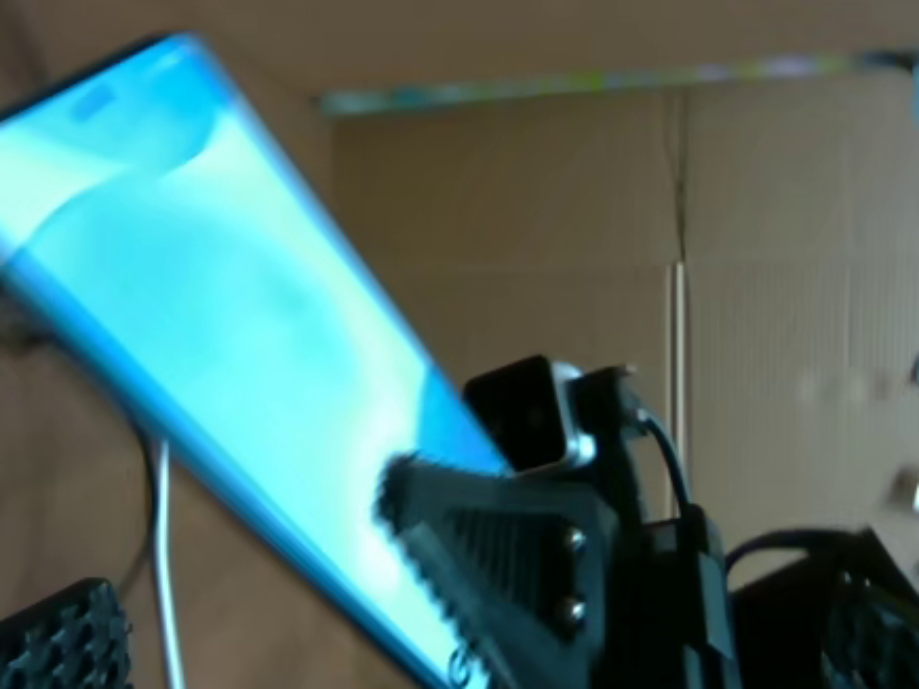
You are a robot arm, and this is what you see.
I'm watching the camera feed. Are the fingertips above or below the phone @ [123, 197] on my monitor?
Below
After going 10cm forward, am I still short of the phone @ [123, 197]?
No
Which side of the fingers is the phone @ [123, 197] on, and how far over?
Left: 5.9cm
